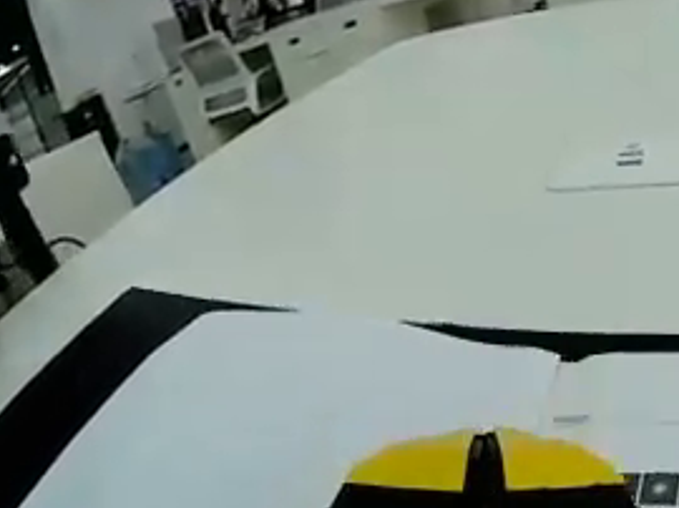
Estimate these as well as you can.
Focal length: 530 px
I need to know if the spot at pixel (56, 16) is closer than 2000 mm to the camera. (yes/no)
No.

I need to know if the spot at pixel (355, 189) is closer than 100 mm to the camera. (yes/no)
No.

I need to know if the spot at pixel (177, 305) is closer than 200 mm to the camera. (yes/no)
No.

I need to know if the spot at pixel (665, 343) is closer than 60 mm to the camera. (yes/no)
No.

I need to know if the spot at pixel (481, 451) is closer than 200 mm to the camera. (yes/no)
Yes.

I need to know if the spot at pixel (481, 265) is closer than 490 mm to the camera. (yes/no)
Yes.

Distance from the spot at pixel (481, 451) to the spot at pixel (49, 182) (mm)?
The estimated distance from the spot at pixel (481, 451) to the spot at pixel (49, 182) is 1997 mm.

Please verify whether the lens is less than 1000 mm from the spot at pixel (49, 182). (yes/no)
No.

